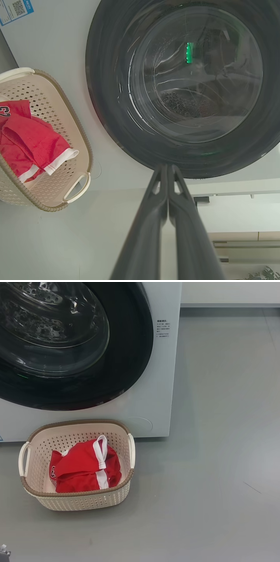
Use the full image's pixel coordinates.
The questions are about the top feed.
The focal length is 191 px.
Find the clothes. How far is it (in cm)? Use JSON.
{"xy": [28, 140], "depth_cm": 37.0}
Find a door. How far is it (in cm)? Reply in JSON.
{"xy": [198, 85], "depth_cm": 48.9}
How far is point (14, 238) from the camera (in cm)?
43.7
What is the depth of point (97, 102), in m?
0.456
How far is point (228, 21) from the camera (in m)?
0.395
